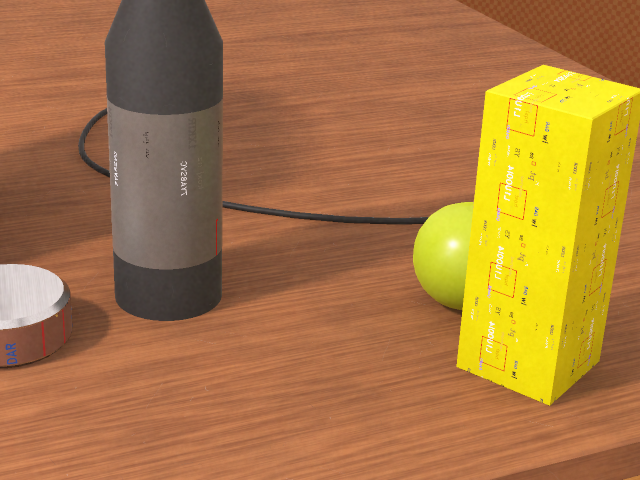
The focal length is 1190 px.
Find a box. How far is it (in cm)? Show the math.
Pixel: (546, 228)
Opposite edges: (515, 391), (568, 71)
Span in the image = √((568 - 515)² + (391 - 71)²) = 324 px
True span ≈ 20.3 cm
Depth = focal length · true span / span in the image = 1190 · 20.3 / 324 = 74.6 cm
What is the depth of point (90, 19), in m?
1.47
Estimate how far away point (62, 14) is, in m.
1.49
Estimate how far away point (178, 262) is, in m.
0.80
